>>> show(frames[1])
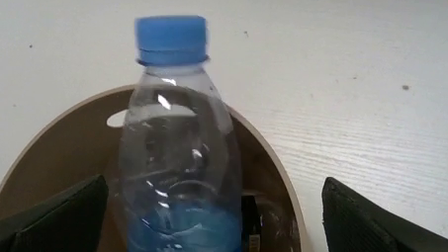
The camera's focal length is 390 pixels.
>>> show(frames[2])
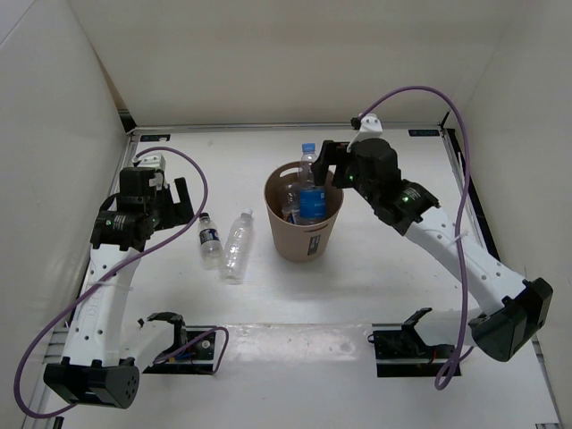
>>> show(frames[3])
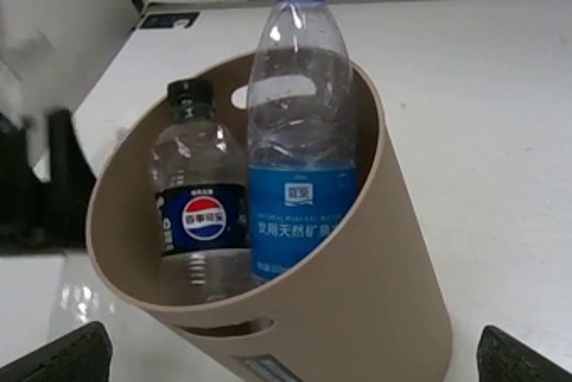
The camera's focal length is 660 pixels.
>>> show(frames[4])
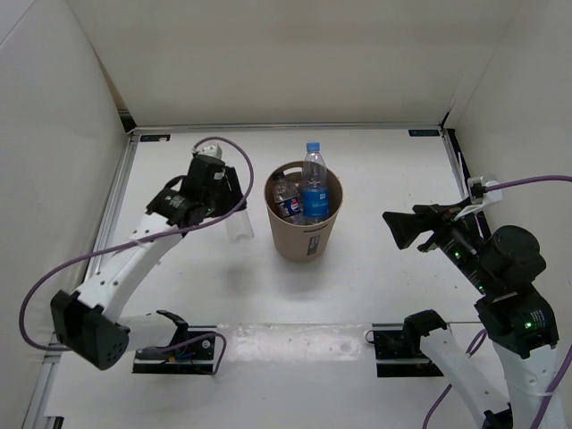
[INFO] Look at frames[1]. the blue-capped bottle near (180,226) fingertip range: 0.05m
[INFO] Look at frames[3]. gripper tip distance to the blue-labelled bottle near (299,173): 0.23m
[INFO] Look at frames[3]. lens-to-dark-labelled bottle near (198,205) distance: 0.40m
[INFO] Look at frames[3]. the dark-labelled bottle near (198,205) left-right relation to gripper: left
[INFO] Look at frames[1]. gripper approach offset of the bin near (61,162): 0.07m
